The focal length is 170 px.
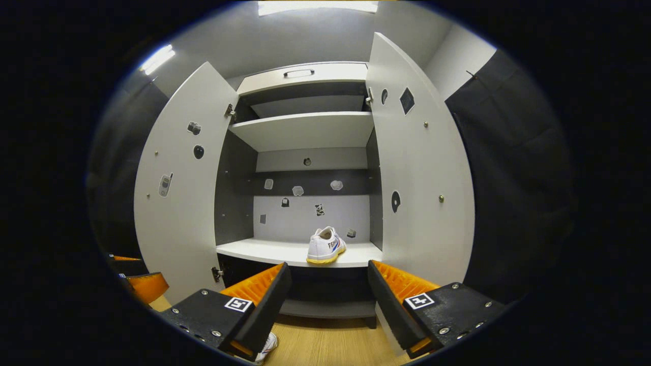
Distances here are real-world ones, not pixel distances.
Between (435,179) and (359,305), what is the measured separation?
1.511 ft

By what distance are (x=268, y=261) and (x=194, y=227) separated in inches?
8.85

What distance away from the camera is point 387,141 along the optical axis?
0.312 m

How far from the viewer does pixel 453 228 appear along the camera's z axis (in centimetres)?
11.5

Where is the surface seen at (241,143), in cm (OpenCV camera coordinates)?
(-33.8, -19.6, 56.6)

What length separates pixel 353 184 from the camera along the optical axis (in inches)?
26.85

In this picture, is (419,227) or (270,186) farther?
(270,186)

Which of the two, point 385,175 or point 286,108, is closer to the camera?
point 385,175

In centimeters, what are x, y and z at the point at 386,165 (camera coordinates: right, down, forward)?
(12.9, -5.2, 33.3)

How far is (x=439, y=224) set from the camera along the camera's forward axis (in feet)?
0.460

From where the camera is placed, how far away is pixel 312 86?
0.473 m

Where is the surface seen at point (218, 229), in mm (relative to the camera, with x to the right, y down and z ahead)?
(-348, 156, 428)

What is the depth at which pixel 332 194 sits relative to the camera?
0.678 meters

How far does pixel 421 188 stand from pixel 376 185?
361 millimetres

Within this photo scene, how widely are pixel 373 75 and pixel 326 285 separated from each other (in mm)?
797

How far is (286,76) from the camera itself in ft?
1.517

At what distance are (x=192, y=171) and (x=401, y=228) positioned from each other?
0.493 m

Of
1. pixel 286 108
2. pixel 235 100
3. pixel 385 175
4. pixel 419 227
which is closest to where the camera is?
pixel 419 227

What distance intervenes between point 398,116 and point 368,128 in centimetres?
30.8

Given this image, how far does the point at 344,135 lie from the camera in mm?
589

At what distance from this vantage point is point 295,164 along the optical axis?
716 mm

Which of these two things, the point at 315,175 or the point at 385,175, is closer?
the point at 385,175

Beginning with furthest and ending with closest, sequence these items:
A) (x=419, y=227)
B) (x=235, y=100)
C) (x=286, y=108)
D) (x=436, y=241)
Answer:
(x=286, y=108)
(x=235, y=100)
(x=419, y=227)
(x=436, y=241)
